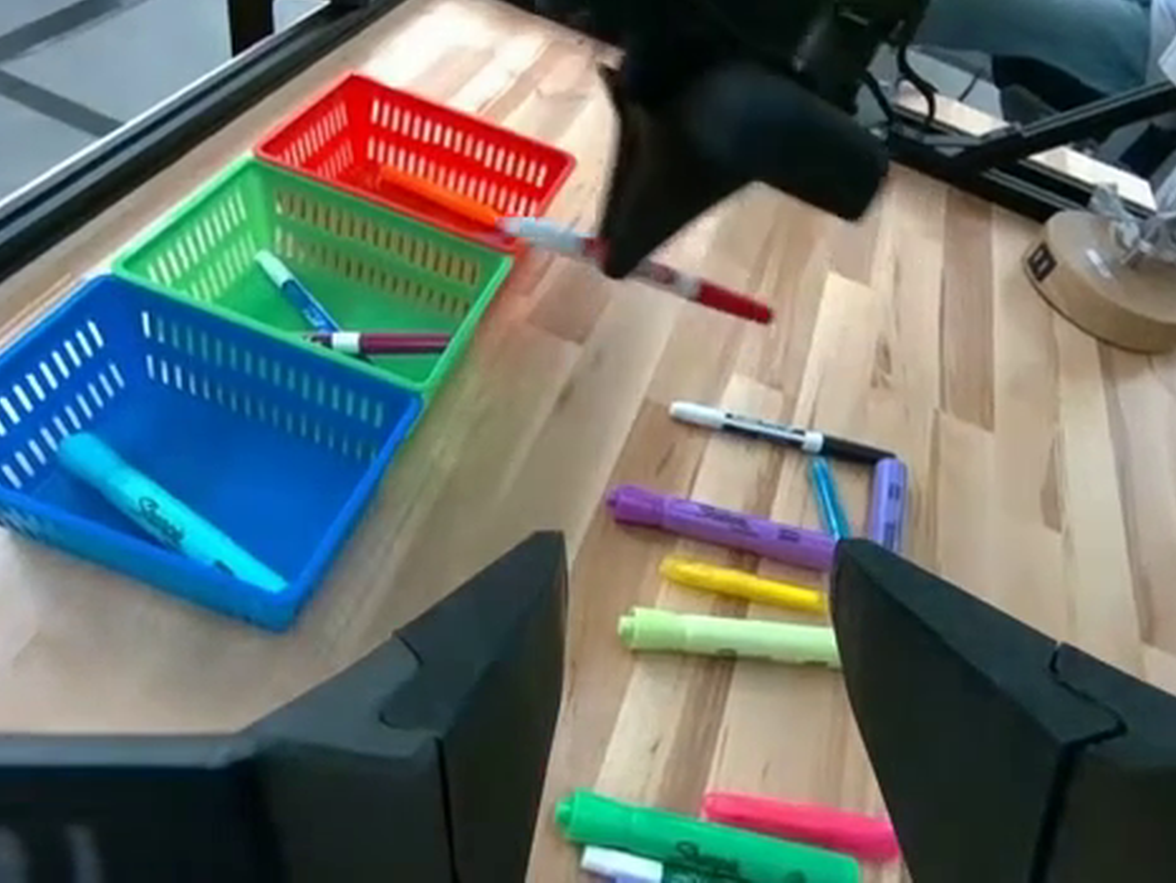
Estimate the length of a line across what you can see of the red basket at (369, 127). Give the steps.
Real span ≈ 15.1 cm
Edge pixels: (301, 113), (544, 206)
Span in pixels = √((544 - 301)² + (206 - 113)²) = 260 px
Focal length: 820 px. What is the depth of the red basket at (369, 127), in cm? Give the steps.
Depth = focal length × real span / span in pixels = 820 × 15.1 / 260 = 47.6 cm
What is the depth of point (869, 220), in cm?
67.0
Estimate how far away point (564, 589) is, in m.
0.098
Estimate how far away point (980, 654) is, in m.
0.073
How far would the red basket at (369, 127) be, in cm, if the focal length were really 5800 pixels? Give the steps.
Depth = focal length × real span / span in pixels = 5800 × 15.1 / 260 = 336.8 cm
